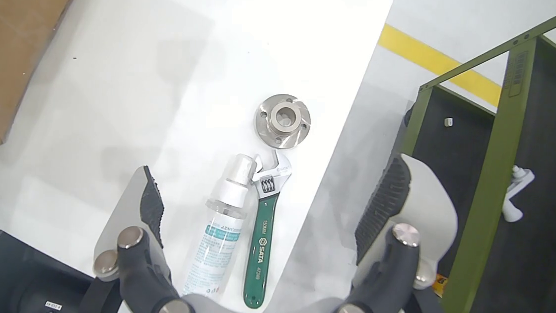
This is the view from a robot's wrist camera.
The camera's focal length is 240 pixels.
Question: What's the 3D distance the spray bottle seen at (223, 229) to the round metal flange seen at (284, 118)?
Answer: 12.2 centimeters.

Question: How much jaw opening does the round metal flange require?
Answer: 5.7 centimeters.

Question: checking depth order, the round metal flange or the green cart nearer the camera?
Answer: The round metal flange.

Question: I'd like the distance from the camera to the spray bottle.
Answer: 20.5 centimeters.

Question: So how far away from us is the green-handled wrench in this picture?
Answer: 23.4 centimeters.

